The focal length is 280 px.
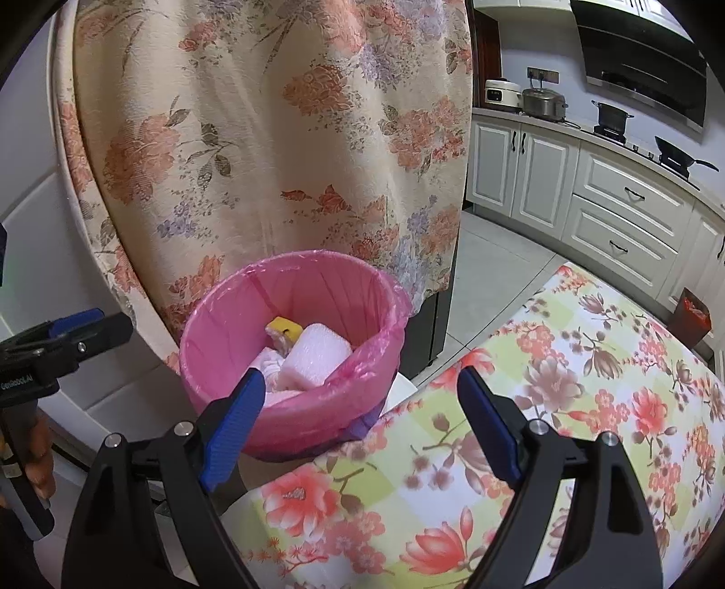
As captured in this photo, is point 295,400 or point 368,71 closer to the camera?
point 295,400

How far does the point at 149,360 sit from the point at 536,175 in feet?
6.014

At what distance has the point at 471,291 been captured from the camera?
4.173 feet

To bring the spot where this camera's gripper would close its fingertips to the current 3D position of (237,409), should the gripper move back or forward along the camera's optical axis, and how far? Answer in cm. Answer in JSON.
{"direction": "back", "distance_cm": 4.2}

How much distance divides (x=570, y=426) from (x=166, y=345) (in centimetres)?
46.6

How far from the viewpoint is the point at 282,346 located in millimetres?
363

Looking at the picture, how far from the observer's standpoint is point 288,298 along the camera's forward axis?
1.297ft

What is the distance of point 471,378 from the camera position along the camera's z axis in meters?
0.102

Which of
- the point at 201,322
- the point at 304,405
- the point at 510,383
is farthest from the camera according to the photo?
the point at 201,322

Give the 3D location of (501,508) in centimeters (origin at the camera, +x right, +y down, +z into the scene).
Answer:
(12.1, 18.1, 16.6)

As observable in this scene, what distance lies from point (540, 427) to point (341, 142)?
35.0 centimetres

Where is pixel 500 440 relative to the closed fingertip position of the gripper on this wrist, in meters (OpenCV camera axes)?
(0.043, 0.009, -0.057)

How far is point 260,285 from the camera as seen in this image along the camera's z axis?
1.199 feet

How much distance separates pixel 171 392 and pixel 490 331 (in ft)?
3.625

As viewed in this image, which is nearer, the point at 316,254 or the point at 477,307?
the point at 316,254

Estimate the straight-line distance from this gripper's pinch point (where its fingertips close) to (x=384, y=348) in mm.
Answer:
88

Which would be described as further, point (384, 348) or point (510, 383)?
point (510, 383)

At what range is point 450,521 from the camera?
6.66 inches

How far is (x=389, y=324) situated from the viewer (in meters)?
0.234

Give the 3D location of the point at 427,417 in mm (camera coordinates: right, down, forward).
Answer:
(65, 116, 250)

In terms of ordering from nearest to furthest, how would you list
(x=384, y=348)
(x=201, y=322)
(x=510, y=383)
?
(x=384, y=348)
(x=510, y=383)
(x=201, y=322)

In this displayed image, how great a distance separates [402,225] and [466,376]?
1.320 feet

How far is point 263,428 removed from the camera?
0.622 ft

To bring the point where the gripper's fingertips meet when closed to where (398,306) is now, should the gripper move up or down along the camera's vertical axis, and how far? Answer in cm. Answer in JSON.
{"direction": "up", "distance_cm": 2.9}

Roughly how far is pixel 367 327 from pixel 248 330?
16.9 centimetres

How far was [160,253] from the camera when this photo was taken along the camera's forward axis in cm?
24.7

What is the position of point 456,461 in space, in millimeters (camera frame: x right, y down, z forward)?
(86, 147, 211)
